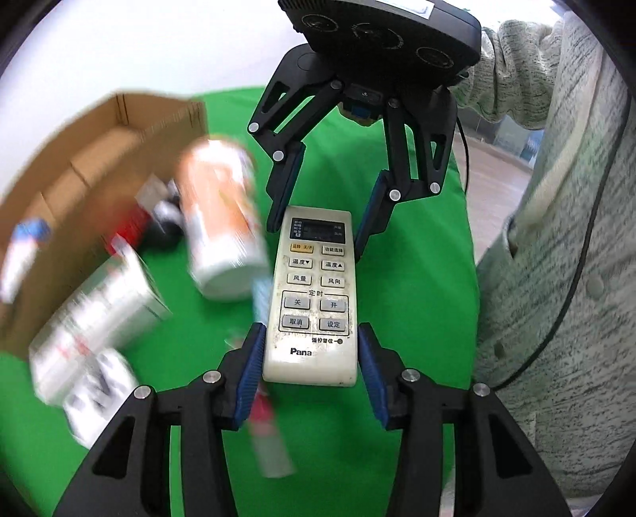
The remote sits 12.3 centimetres from the camera.
The real-world width of the remote is close to 3.5 centimetres.
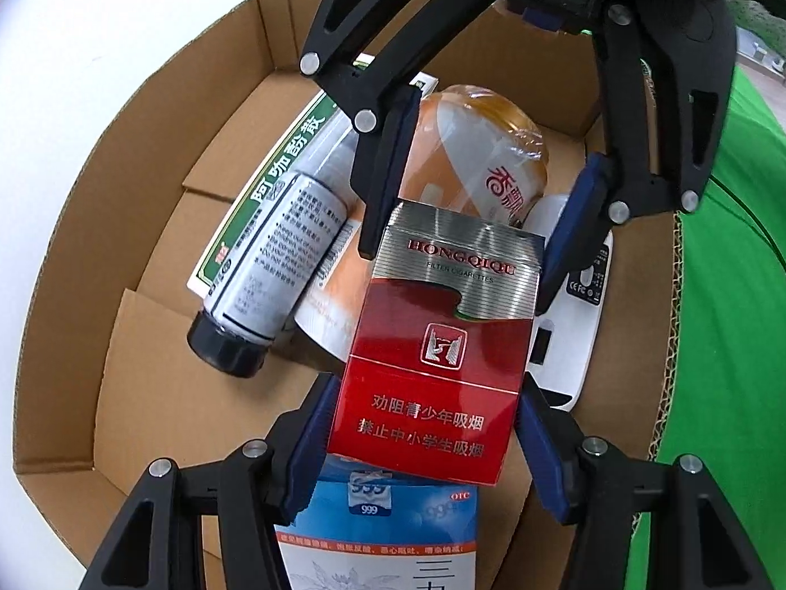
The pack sits 10.8 centimetres from the camera.
The real-world width of the pack is close to 4.7 centimetres.
